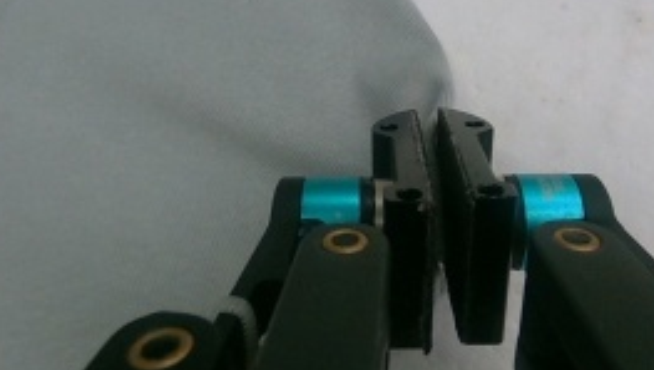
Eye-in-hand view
Seen from the camera, the point at (x=277, y=105) lies at a depth of 0.126 m.
Seen from the camera, the point at (x=351, y=55) lies at a depth of 0.129 m.
Seen from the camera, the point at (x=58, y=341) lies at a depth of 0.111 m.
Seen from the camera, the point at (x=304, y=189) lies at a depth of 0.088 m.
